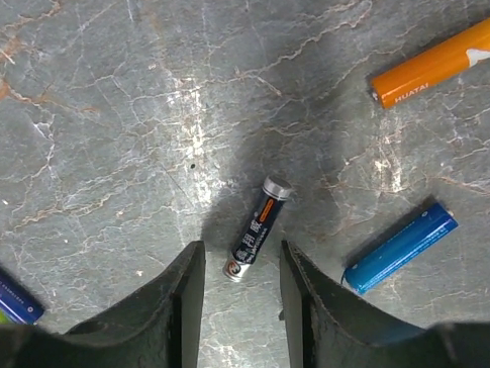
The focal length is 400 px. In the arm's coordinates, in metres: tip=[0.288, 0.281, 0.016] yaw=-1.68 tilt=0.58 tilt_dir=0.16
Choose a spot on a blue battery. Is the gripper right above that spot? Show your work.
Blue battery: at (435, 222)
Going straight down, the gripper lands at: (240, 252)
Error right in the image ≈ 0.067 m
Error up in the image ≈ 0.016 m
Image right, in the arm's axes = (cos(yaw), sin(yaw)) = (cos(-1.68), sin(-1.68)) = (-0.109, -0.994)
Image up, in the arm's axes = (-sin(yaw), cos(yaw)) = (0.994, -0.109)
Move = error right * image right + error up * image up = 0.067 * (-0.109, -0.994) + 0.016 * (0.994, -0.109) = (0.009, -0.068) m
Goal = tip + move = (0.288, 0.281) + (0.009, -0.068) = (0.297, 0.213) m
Length of the move = sqrt(0.009^2 + (-0.068)^2) = 0.069 m
Lined up (within 0.02 m)? 0.069 >= 0.02, so no
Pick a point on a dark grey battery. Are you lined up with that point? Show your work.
Dark grey battery: at (276, 190)
Going straight down, the gripper lands at: (240, 252)
Error right in the image ≈ 0.013 m
Error up in the image ≈ 0.026 m
Image right, in the arm's axes = (cos(yaw), sin(yaw)) = (cos(-1.68), sin(-1.68)) = (-0.109, -0.994)
Image up, in the arm's axes = (-sin(yaw), cos(yaw)) = (0.994, -0.109)
Move = error right * image right + error up * image up = 0.013 * (-0.109, -0.994) + 0.026 * (0.994, -0.109) = (0.024, -0.016) m
Goal = tip + move = (0.288, 0.281) + (0.024, -0.016) = (0.312, 0.265) m
Length of the move = sqrt(0.024^2 + (-0.016)^2) = 0.029 m
Lined up (within 0.02 m)? 0.029 >= 0.02, so no
